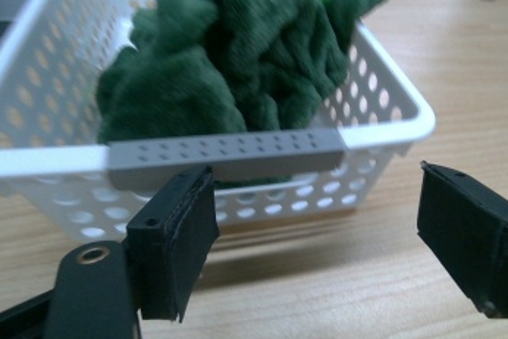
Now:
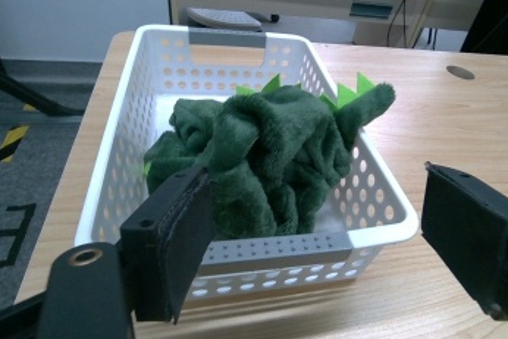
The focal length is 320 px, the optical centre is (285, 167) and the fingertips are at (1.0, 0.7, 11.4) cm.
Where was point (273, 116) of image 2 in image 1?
out of view
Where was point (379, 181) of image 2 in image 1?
[383, 79]
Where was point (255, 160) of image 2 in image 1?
[218, 54]
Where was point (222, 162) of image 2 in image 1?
[165, 43]
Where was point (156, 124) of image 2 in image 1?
[116, 46]
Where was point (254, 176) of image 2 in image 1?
[215, 70]
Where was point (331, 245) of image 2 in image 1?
[315, 145]
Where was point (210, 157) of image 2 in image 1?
[153, 43]
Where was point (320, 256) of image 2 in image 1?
[303, 161]
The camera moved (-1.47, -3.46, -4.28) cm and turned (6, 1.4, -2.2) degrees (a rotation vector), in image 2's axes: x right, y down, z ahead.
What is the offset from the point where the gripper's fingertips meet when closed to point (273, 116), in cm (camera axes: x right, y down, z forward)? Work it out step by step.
Match in image 1: out of view, so can't triangulate
Estimated depth: about 18.0 cm
Right of the camera = (x - centre x) * depth / focal length = (273 - 285) * 18.0 / 320 = -0.7 cm
Down from the camera = (y - centre y) * depth / focal length = (116 - 167) * 18.0 / 320 = -2.9 cm
From the fingertips = (right, down, depth) - fingertips = (-0.7, -2.9, 18.0) - (1.0, 0.7, 11.4) = (-1.7, -3.6, 6.6) cm
Between the fingers? no
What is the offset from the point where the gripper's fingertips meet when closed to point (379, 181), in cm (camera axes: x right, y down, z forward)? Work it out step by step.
Match in image 1: (383, 79)
Lens distortion: small
With the camera's turn undone = (383, 79) rotated by (-6, -1.4, 2.2) degrees = (375, 118)
Disparity in y = 118 - 181 = -63 px
Pixels from centre = 118 - 167 = -49 px
Depth = (focal length * move down - pixels from centre * move ahead) / disparity = (320 * (-3.46) - (-49) * (-4.28)) / (-63) = (-1107.2 - 209.72) / (-63) = -1316.92 / (-63) = 20.9 cm
Right of the camera = (x - centre x) * depth / focal length = (379 - 285) * 20.9 / 320 = 6.1 cm
Down from the camera = (y - centre y) * depth / focal length = (181 - 167) * 20.9 / 320 = 0.9 cm
From the fingertips = (right, down, depth) - fingertips = (6.1, 0.9, 20.9) - (1.0, 0.7, 11.4) = (5.1, 0.2, 9.5) cm
Between the fingers? no
